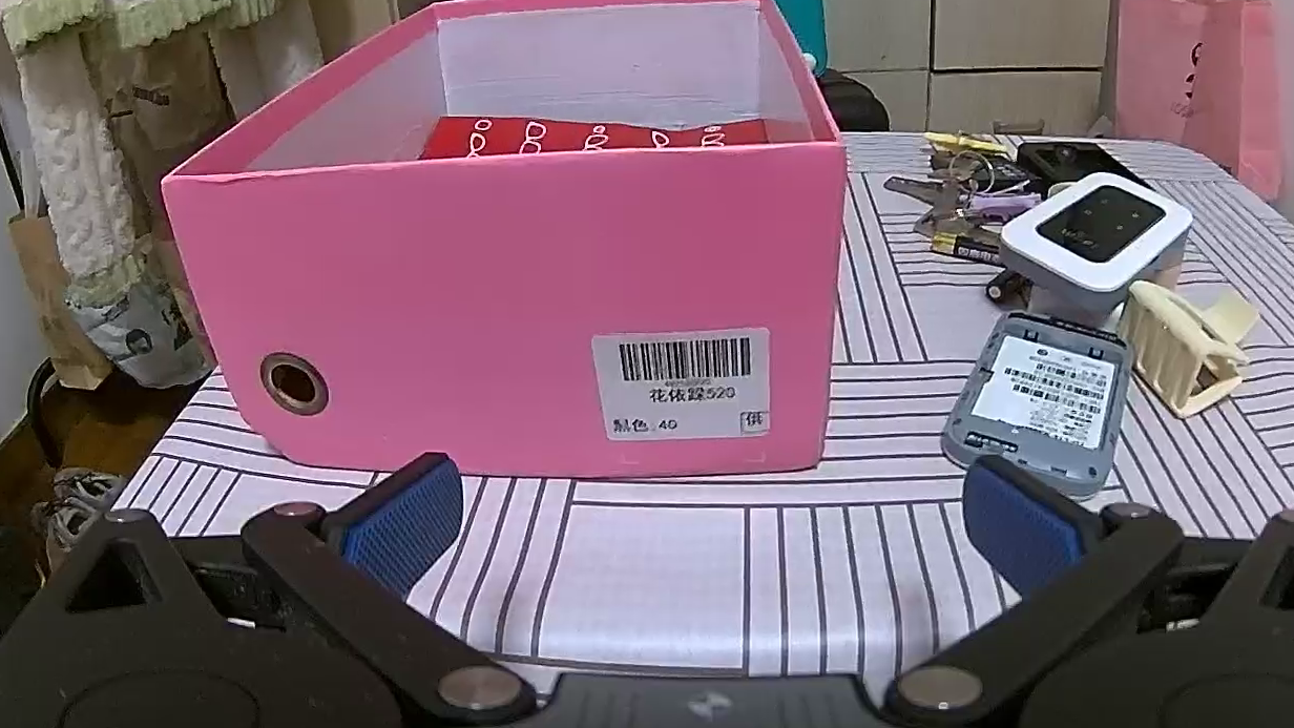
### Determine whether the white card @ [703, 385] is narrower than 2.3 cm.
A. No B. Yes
A

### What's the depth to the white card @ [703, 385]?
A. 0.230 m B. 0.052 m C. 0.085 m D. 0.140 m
A

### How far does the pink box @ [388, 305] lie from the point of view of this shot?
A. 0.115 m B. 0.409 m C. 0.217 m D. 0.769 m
C

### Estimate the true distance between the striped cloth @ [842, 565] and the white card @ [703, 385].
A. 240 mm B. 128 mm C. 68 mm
C

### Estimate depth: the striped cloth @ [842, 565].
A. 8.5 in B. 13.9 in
A

